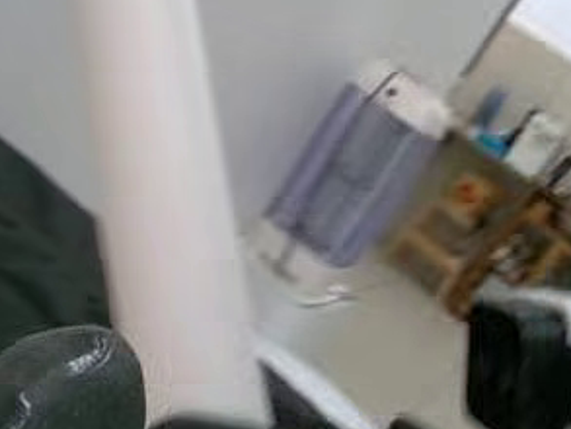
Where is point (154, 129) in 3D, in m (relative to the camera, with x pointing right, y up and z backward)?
(-0.038, 0.024, -0.233)

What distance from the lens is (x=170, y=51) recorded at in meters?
0.240

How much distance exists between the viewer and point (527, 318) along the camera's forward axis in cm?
21.0

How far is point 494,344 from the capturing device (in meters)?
0.219

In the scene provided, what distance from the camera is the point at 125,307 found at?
22.6 cm

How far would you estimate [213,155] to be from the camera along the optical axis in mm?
241

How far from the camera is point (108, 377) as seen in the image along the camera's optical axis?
9.1 centimetres

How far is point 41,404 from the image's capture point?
74 mm

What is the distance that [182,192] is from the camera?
23.0 centimetres

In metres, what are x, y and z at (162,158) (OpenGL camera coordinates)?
(-0.035, 0.016, -0.231)

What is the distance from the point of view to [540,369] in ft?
0.690
